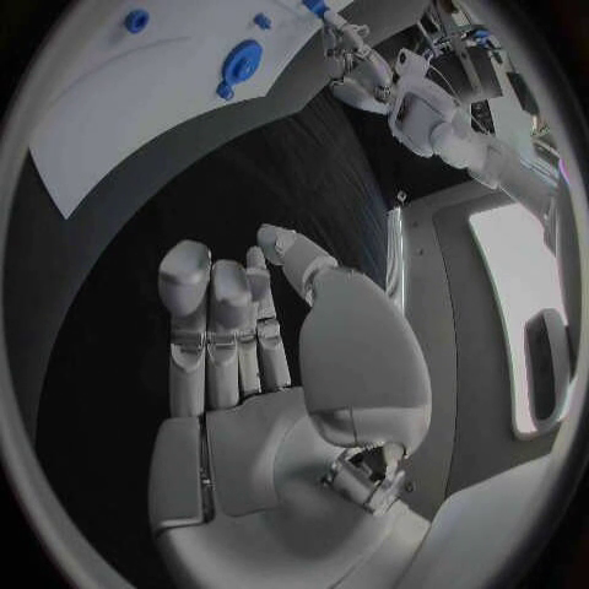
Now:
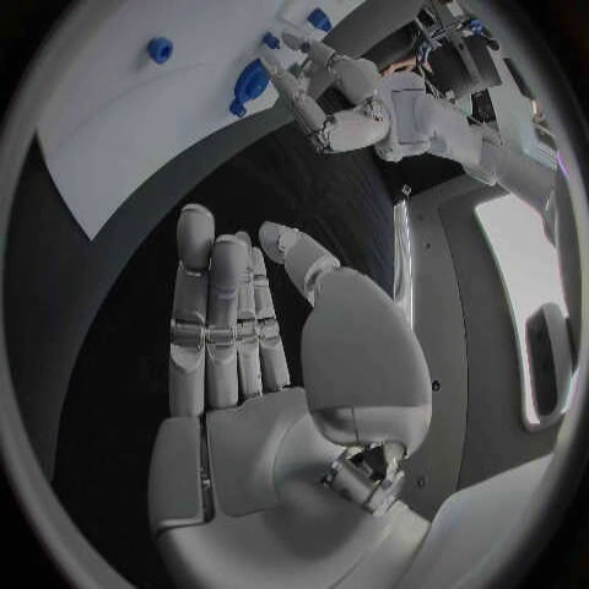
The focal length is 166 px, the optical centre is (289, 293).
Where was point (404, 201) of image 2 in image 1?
[399, 207]
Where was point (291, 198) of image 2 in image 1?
[284, 194]
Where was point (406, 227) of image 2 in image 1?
[400, 233]
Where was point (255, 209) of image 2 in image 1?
[246, 203]
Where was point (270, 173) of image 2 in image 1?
[263, 168]
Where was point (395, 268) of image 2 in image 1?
[388, 271]
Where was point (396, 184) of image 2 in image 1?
[392, 190]
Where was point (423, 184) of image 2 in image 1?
[419, 192]
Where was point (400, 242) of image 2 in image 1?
[393, 246]
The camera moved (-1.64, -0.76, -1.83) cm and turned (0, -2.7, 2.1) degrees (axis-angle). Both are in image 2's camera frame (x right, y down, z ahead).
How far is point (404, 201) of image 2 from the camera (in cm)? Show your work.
In image 1: (399, 207)
Lens distortion: too large to triangulate
Depth by eye ~ 223.8 cm
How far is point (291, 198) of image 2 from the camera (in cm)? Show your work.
In image 1: (284, 194)
Lens distortion: too large to triangulate
Depth by eye ~ 88.5 cm
